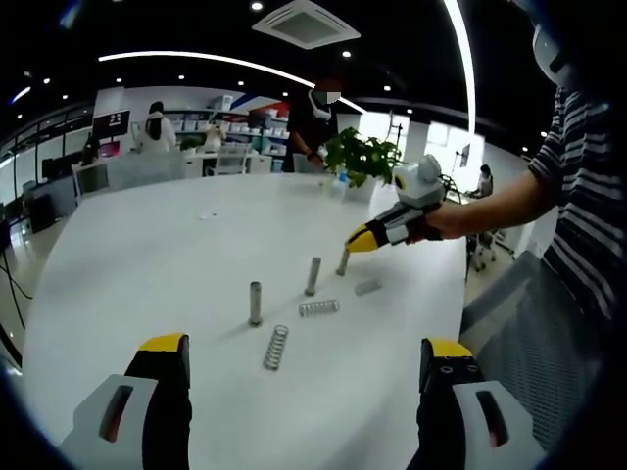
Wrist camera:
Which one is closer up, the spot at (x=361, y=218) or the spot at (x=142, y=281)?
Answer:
the spot at (x=142, y=281)
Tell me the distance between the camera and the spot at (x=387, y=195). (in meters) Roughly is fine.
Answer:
1.24 m
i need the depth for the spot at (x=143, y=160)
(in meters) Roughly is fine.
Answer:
0.78 m
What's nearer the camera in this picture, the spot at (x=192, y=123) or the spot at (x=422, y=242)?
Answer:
the spot at (x=422, y=242)
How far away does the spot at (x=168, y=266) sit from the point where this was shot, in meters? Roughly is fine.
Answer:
0.28 m
